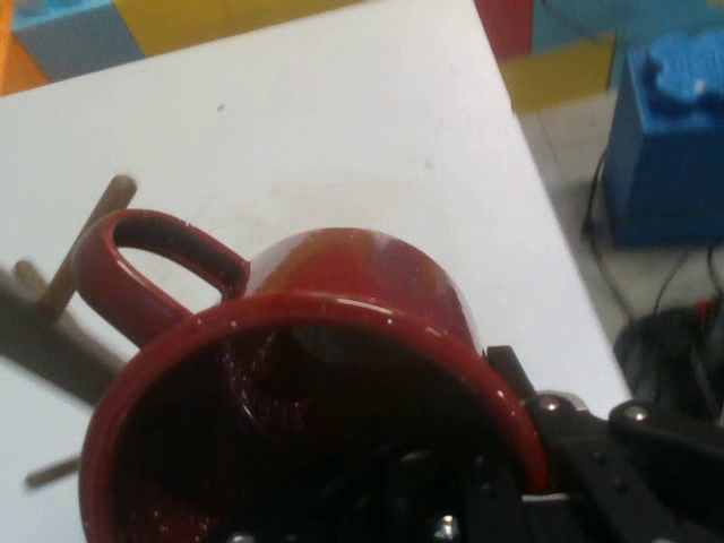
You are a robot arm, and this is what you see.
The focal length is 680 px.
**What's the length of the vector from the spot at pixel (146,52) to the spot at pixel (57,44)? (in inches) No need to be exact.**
5 in or so.

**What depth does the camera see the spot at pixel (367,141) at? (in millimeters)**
618 mm, roughly.

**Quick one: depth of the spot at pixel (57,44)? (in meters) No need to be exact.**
The spot at pixel (57,44) sits about 1.03 m away.

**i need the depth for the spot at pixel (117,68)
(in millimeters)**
The depth is 715 mm.

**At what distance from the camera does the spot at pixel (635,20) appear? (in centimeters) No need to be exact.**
The depth is 117 cm.

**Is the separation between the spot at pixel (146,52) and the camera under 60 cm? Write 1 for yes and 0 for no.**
0

